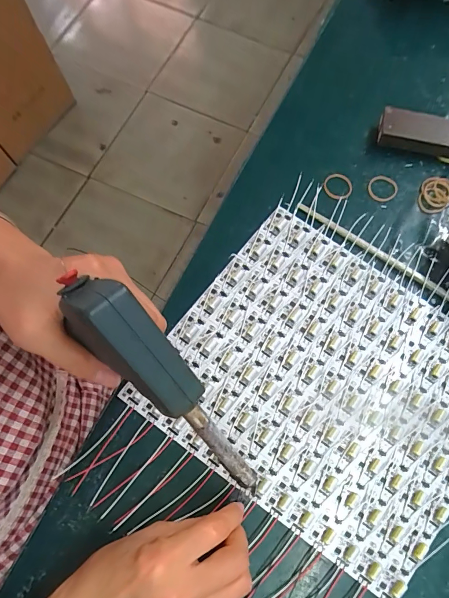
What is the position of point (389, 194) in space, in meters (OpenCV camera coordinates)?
(0.177, -0.104, 0.387)

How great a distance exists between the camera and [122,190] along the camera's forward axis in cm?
135.0

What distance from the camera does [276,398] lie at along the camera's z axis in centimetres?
30.0

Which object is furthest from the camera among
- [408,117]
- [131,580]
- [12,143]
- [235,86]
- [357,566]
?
[235,86]

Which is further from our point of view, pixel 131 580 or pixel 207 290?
pixel 207 290

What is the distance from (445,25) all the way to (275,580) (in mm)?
643

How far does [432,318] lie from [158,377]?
0.262 m

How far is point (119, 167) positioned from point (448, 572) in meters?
1.464

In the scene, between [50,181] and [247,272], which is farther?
[50,181]

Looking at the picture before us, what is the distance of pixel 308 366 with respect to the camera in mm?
310

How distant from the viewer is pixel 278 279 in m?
0.351

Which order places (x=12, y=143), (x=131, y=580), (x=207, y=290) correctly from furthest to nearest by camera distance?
1. (x=12, y=143)
2. (x=207, y=290)
3. (x=131, y=580)

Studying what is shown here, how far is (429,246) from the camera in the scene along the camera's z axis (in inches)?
13.88

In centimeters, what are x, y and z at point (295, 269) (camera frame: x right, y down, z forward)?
(7.3, -2.4, 35.4)

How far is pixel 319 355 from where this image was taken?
31.4cm

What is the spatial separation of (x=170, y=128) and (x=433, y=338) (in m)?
1.394

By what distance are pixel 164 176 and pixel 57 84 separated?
40.0cm

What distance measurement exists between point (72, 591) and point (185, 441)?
0.127 meters

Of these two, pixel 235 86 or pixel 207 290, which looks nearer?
pixel 207 290

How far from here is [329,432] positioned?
277 millimetres

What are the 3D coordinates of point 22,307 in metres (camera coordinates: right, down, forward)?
(-0.120, 0.011, 0.242)

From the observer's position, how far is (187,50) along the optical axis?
172.6 centimetres

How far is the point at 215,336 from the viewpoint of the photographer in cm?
33.2
